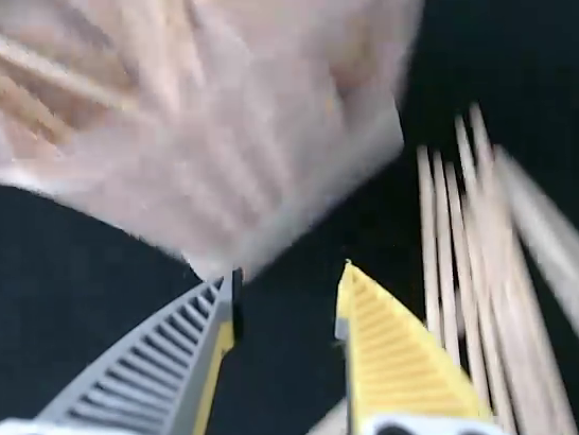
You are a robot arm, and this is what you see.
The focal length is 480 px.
| depth reading for pixel (x=294, y=297) | 248 mm |
| deeper object, pixel (x=398, y=201) vs pixel (x=409, y=382) | Pixel (x=398, y=201) |
| measured distance pixel (x=423, y=134) to pixel (x=498, y=50) | 66 mm |
| pixel (x=398, y=201)–pixel (x=409, y=382) distance | 178 mm |
| pixel (x=423, y=134) depth from viewpoint | 267 mm |
